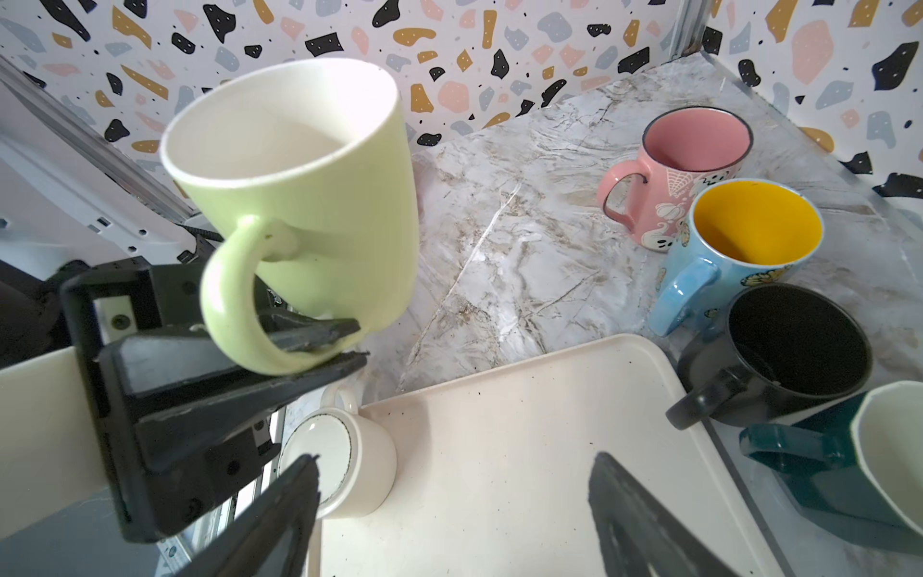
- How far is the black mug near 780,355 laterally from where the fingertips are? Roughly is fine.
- Maybe 11 inches right.
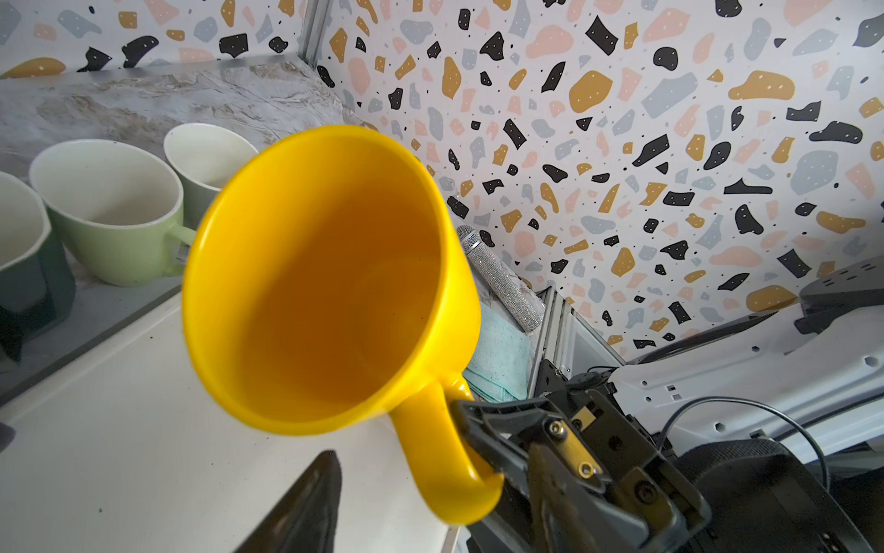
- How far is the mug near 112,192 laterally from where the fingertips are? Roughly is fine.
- Maybe 11 inches left.
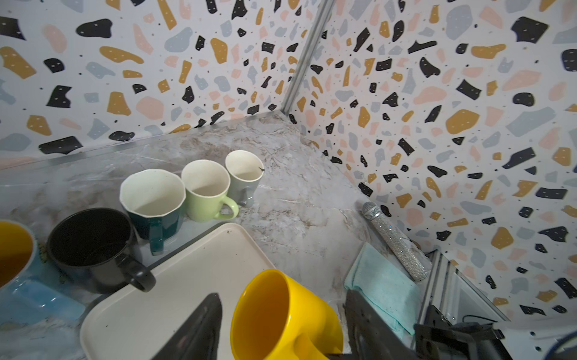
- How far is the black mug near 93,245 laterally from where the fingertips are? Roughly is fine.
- Maybe 11 inches left.
